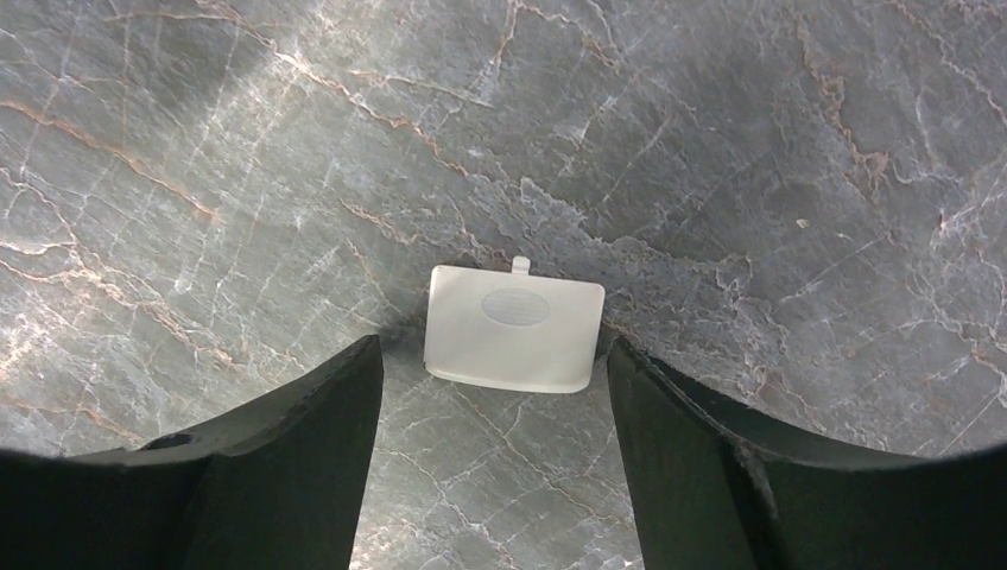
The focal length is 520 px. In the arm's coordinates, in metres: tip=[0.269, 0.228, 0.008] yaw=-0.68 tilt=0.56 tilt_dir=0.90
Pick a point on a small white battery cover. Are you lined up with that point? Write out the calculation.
Small white battery cover: at (514, 329)
Where the gripper would land: (495, 342)
Offset right in the picture ≈ 0.005 m
Offset up in the picture ≈ 0.004 m
Picture right, in the arm's axes = (cos(yaw), sin(yaw)) = (cos(-0.68), sin(-0.68)) = (0.778, -0.629)
Picture up, in the arm's axes = (-sin(yaw), cos(yaw)) = (0.629, 0.778)
Move = offset right × picture right + offset up × picture up = 0.005 × (0.778, -0.629) + 0.004 × (0.629, 0.778) = (0.006, 0.000) m
Goal = tip + move = (0.269, 0.228) + (0.006, 0.000) = (0.275, 0.228) m
Distance to move = √(0.006² + 0.000²) = 0.006 m
Lined up (within 0.02 m)? 0.006 < 0.02, so yes
